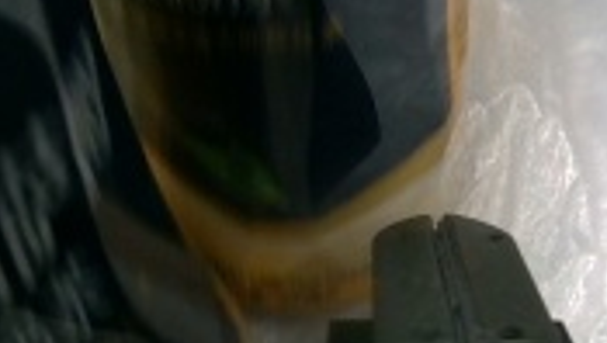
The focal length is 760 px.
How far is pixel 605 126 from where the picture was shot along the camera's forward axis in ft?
0.48

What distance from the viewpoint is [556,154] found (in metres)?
0.14

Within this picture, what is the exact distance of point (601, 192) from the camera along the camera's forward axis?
0.445ft

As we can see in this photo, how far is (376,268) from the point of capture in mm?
92

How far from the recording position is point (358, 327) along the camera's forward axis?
86mm

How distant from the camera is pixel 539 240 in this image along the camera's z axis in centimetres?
13.1
